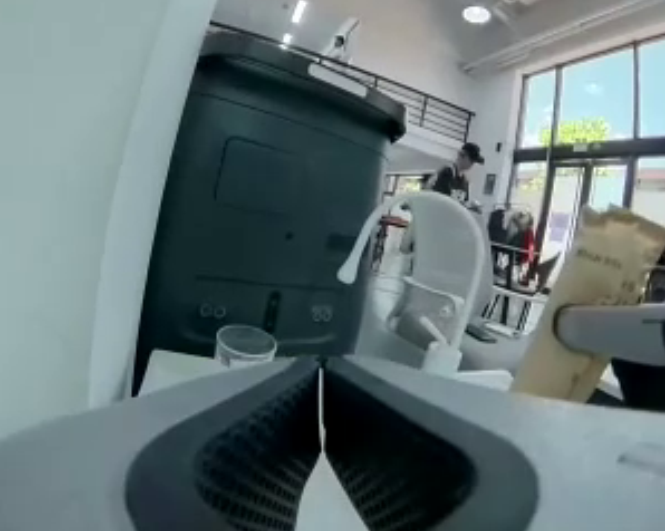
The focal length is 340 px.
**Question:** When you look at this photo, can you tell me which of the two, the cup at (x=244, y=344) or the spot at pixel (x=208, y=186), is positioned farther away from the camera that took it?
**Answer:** spot at pixel (x=208, y=186)

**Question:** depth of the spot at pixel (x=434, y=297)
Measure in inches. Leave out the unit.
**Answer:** 44.2

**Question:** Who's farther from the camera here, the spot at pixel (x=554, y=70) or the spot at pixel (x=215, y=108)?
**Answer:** spot at pixel (x=554, y=70)

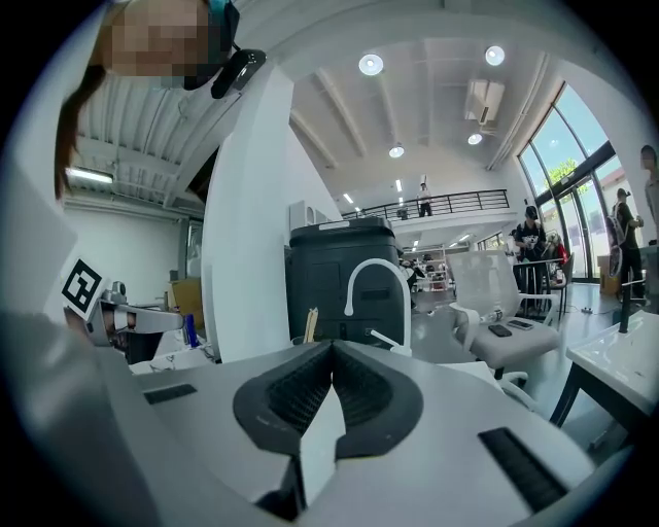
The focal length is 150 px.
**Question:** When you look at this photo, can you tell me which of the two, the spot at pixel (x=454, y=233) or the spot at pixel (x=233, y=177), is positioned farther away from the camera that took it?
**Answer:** spot at pixel (x=454, y=233)

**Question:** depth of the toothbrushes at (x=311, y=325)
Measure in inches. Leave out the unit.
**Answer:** 19.1

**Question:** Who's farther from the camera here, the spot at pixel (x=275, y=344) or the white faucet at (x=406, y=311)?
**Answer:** spot at pixel (x=275, y=344)

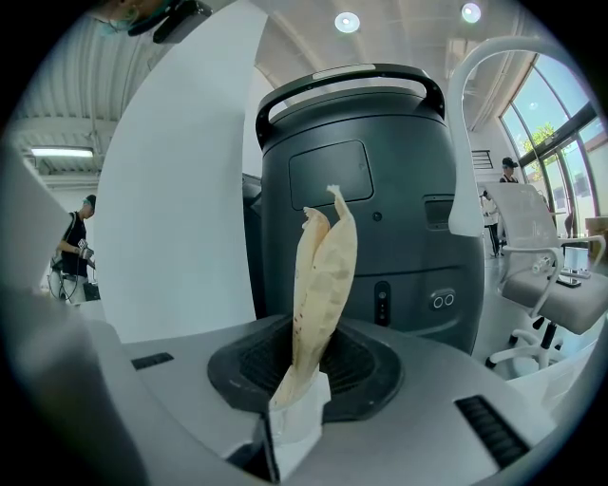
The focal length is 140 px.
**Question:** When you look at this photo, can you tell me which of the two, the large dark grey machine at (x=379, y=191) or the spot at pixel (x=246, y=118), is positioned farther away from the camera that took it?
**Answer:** spot at pixel (x=246, y=118)

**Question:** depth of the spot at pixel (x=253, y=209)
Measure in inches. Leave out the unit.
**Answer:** 24.6

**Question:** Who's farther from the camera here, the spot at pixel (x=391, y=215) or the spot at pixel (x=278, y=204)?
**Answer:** spot at pixel (x=278, y=204)

